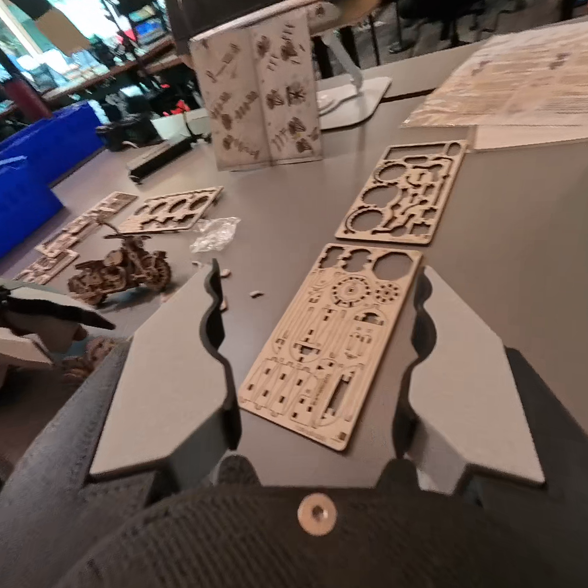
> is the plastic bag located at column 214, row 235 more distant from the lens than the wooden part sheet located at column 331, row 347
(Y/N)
Y.
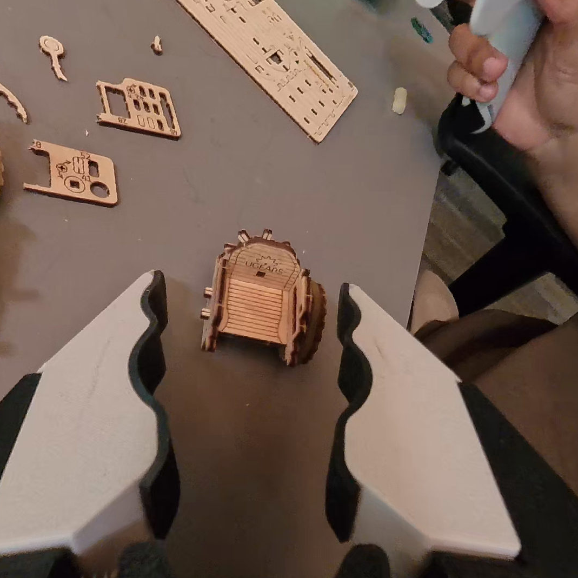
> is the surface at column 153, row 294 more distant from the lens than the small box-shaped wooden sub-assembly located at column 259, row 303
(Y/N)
N.
